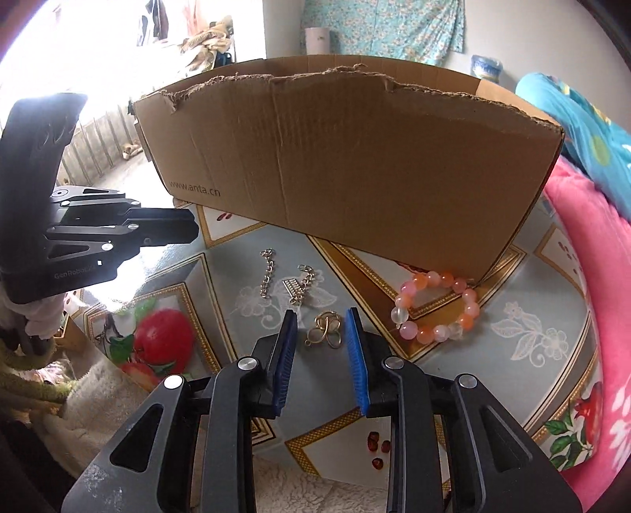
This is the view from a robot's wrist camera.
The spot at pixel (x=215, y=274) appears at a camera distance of 154 mm.
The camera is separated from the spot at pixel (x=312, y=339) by 125 mm.
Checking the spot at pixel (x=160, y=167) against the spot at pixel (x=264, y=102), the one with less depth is the spot at pixel (x=264, y=102).
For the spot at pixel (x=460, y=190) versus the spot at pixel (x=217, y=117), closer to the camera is the spot at pixel (x=460, y=190).
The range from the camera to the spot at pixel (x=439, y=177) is 100 mm.
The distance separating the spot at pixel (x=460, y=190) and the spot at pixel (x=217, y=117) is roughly 142 mm.
